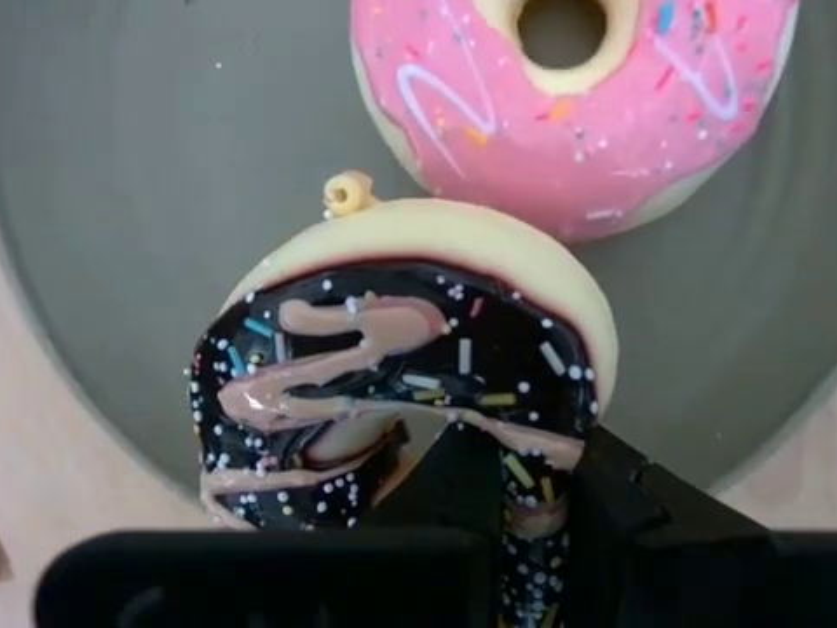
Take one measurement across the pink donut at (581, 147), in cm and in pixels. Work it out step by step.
Real size ≈ 7.0 cm
Edges: (374, 120), (759, 120)
Size in pixels = 759 - 374 = 385 px
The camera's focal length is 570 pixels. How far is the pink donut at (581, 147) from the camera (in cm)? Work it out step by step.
Distance = focal length × real size / size in pixels = 570 × 7.0 / 385 = 10.4 cm
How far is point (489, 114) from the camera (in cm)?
9.7
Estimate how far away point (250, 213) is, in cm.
14.2
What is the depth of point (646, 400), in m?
0.13
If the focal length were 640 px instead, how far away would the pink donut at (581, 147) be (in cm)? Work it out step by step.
Distance = focal length × real size / size in pixels = 640 × 7.0 / 385 = 11.6 cm
